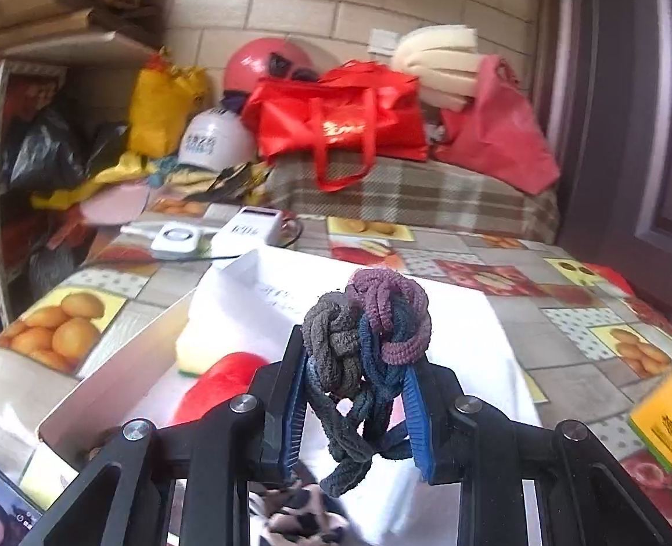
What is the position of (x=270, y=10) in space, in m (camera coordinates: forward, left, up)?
(0.874, 0.212, 0.802)

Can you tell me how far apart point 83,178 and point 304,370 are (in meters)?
0.91

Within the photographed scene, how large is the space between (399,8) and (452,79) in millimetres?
397

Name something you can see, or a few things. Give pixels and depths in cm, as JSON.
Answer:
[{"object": "red plush", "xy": [217, 384], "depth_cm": 14.7}, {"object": "metal tray", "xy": [85, 395], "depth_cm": 15.1}, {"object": "spotted scrunchie", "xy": [293, 523], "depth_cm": 11.6}, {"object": "helmet", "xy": [212, 142], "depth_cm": 79.3}]

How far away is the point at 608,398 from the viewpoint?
25.4cm

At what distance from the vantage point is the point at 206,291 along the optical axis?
22.1cm

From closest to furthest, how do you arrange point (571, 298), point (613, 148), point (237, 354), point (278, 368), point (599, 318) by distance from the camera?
point (278, 368)
point (237, 354)
point (599, 318)
point (571, 298)
point (613, 148)

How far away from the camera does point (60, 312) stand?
0.25 meters

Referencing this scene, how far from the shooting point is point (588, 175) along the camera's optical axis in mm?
762

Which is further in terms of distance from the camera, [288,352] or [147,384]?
[147,384]

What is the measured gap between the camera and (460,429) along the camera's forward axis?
0.239ft

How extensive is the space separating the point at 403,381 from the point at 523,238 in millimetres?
832

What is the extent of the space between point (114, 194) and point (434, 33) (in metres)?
0.89

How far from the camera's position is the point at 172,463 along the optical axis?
0.07m

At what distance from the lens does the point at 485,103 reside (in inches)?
28.01

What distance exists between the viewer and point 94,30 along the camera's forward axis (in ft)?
1.55

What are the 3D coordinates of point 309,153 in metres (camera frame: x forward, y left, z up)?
(0.739, 0.059, 0.257)

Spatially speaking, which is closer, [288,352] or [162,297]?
[288,352]
